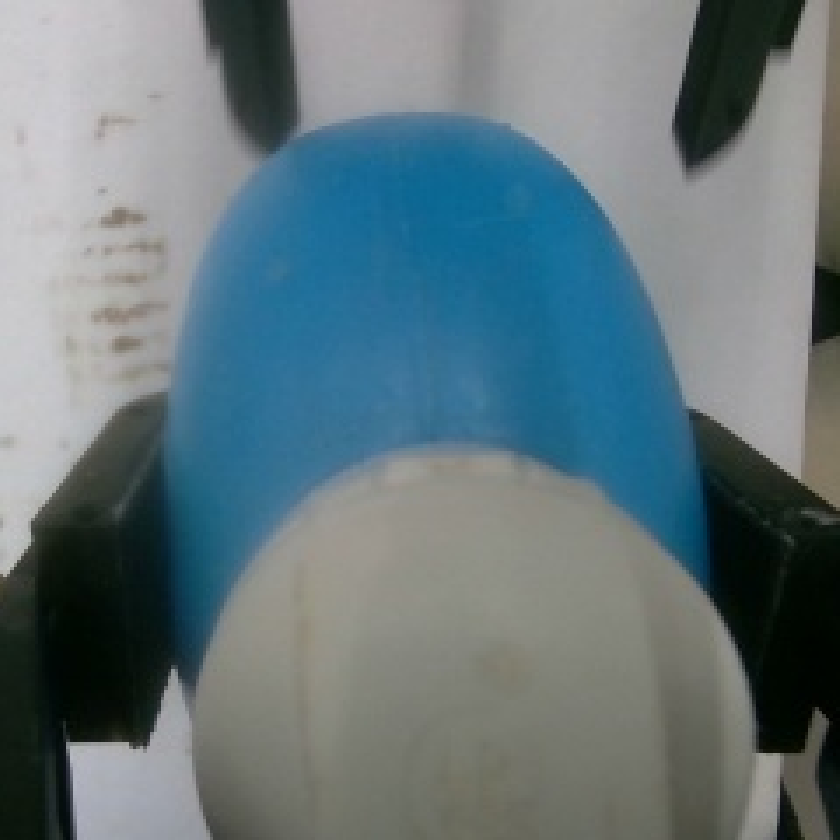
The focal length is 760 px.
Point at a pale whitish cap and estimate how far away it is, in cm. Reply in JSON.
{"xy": [474, 684], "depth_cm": 5.5}
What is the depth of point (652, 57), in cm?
25.1
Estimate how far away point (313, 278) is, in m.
0.079
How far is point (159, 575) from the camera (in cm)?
8.3
